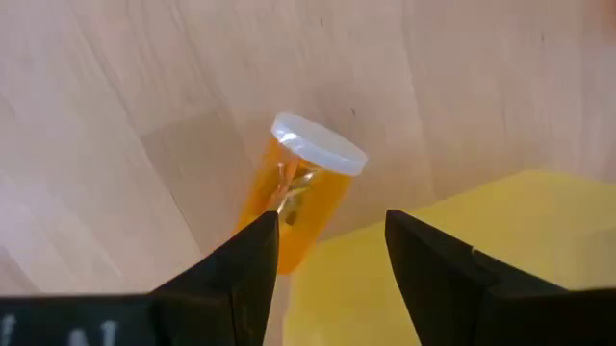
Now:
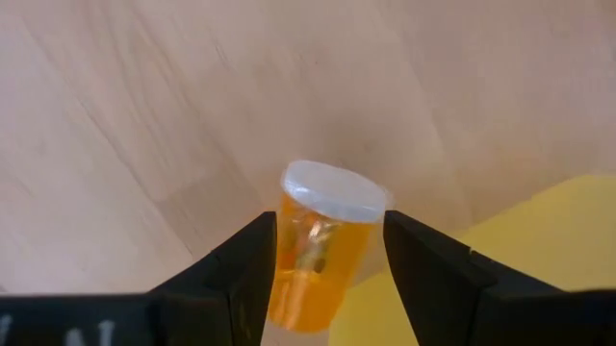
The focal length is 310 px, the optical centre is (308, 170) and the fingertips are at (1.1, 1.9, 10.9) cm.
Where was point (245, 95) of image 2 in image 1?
[247, 43]
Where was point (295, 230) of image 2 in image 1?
[279, 174]
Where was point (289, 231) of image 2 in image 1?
[272, 175]
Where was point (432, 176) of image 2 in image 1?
[406, 151]
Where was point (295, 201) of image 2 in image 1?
[281, 144]
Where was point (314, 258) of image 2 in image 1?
[288, 210]
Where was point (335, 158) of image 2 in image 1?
[321, 117]
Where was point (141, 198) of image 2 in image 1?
[127, 128]
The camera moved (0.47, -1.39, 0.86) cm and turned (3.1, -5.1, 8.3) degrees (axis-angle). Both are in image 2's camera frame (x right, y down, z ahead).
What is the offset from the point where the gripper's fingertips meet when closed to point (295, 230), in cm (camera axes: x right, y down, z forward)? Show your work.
In image 1: (279, 174)
Lens distortion: small
Without the rotation = (279, 174) rotated by (-3.1, 5.1, -8.3) degrees = (309, 193)
Shift in y = 193 - 230 = -37 px
Pixels from centre = 193 - 170 = 23 px
Depth = (focal length × move down - pixels from centre × move ahead) / shift = (310 × (-1.39) - 23 × 0.86) / (-37) = (-430.9 - 19.78) / (-37) = -450.68 / (-37) = 12.2 cm
Right of the camera = (x - centre x) × depth / focal length = (295 - 308) × 12.2 / 310 = -0.5 cm
Down from the camera = (y - centre y) × depth / focal length = (230 - 170) × 12.2 / 310 = 2.4 cm
Offset = (right, down, depth) - fingertips = (-0.5, 2.4, 12.2) - (1.1, 1.9, 10.9) = (-1.6, 0.5, 1.3) cm
If I closed now, would that point be between the fingertips? maybe
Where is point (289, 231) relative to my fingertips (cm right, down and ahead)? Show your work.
In image 1: (272, 175)
Lens distortion: small
Without the rotation = (272, 175) rotated by (-3.1, 5.1, -8.3) degrees = (302, 195)
Shift in y = 195 - 231 = -36 px
Pixels from centre = 195 - 170 = 25 px
Depth = (focal length × move down - pixels from centre × move ahead) / shift = (310 × (-1.39) - 25 × 0.86) / (-36) = (-430.9 - 21.5) / (-36) = -452.4 / (-36) = 12.6 cm
Right of the camera = (x - centre x) × depth / focal length = (289 - 308) × 12.6 / 310 = -0.8 cm
Down from the camera = (y - centre y) × depth / focal length = (231 - 170) × 12.6 / 310 = 2.5 cm
Offset = (right, down, depth) - fingertips = (-0.8, 2.5, 12.6) - (1.1, 1.9, 10.9) = (-1.9, 0.6, 1.7) cm
If I closed now, would that point be between the fingertips? maybe
